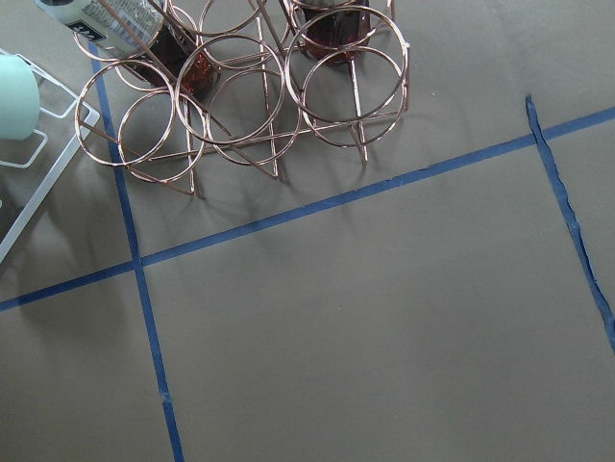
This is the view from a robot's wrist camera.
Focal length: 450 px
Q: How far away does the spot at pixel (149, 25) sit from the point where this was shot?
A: 13.2 inches
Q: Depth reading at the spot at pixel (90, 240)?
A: 18.6 inches
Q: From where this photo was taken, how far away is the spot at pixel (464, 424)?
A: 14.9 inches
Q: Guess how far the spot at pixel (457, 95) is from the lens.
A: 16.1 inches
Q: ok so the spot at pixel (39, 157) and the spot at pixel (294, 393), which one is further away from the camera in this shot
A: The spot at pixel (39, 157)
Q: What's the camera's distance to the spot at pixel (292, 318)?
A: 16.5 inches
